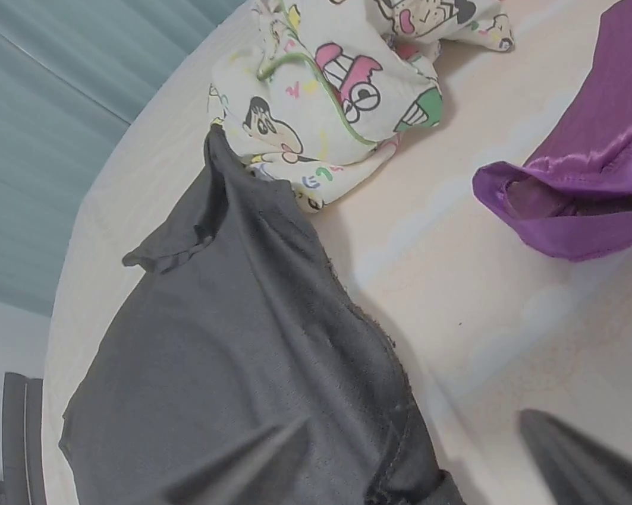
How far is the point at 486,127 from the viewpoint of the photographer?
148mm

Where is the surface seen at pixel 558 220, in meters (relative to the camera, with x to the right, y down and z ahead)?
(0.077, -0.011, 0.078)

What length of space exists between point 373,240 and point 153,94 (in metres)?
1.583

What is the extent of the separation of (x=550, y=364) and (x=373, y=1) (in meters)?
0.185

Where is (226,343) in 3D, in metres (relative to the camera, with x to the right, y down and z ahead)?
(-0.063, 0.061, 0.211)

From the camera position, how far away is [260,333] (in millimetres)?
191

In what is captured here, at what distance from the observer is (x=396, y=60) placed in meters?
0.132

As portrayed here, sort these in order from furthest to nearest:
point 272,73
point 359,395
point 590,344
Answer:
point 272,73, point 359,395, point 590,344

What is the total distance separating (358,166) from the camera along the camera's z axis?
18.2 centimetres

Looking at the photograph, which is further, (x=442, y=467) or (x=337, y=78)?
(x=337, y=78)

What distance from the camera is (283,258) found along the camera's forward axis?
0.192m

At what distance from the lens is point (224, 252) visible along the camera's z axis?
25.1cm

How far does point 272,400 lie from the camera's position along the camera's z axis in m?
0.168

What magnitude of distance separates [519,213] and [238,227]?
0.595ft

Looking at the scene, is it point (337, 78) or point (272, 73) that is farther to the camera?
point (272, 73)

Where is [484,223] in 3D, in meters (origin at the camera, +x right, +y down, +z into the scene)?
(0.079, -0.014, 0.130)

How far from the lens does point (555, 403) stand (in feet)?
0.277

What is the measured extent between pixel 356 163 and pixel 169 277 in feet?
0.718

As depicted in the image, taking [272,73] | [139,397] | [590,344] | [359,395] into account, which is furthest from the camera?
[139,397]

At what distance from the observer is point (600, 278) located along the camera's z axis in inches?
3.45

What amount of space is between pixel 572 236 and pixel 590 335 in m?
0.041

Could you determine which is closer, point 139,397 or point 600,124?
point 600,124

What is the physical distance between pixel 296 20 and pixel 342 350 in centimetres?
17.9
